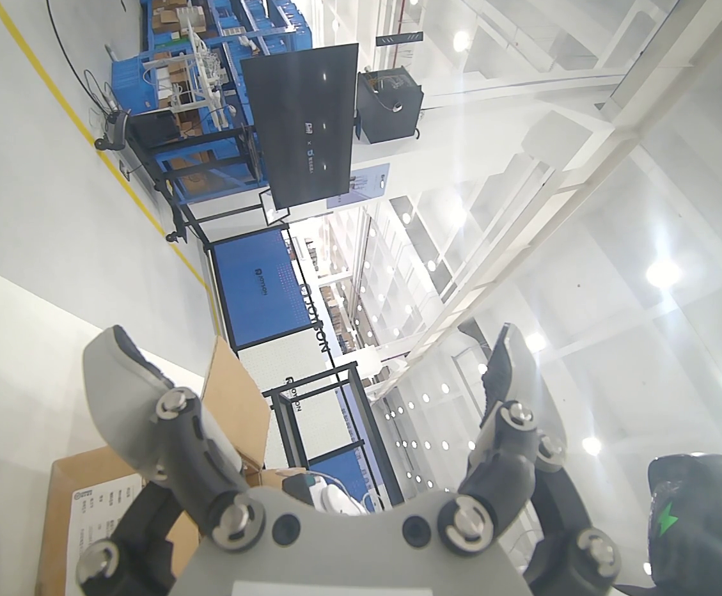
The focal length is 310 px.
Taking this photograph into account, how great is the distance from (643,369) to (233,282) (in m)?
5.110

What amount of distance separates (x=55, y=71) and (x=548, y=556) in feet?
8.421

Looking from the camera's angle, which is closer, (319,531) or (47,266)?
(319,531)

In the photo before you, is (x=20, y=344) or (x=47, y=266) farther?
(x=47, y=266)

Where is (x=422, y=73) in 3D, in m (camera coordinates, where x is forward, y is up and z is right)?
(3.756, 2.712, 0.744)

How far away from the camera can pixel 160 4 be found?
318.9 cm

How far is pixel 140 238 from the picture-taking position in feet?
6.973

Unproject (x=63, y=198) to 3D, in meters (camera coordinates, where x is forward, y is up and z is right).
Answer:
(1.389, 0.488, -1.441)

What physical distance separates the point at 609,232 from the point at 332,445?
13.543 ft

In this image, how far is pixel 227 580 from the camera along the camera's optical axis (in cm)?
5.0

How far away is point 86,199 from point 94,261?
0.358 metres

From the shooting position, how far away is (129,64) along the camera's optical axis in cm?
232.8

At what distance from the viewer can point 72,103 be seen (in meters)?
1.626

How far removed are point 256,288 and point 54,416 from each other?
3.466m

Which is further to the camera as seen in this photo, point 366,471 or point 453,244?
point 453,244

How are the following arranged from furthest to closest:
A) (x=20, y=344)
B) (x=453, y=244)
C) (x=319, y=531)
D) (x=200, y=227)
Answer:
(x=453, y=244)
(x=200, y=227)
(x=20, y=344)
(x=319, y=531)

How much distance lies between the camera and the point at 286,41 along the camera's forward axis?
287.5cm

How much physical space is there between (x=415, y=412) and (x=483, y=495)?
260.04 inches

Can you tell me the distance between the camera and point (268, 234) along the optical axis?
13.133ft

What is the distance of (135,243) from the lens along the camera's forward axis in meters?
2.031

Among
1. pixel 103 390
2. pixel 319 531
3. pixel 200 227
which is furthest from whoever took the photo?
pixel 200 227

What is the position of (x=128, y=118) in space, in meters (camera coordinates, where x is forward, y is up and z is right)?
(2.103, 1.286, -1.655)

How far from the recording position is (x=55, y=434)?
307mm
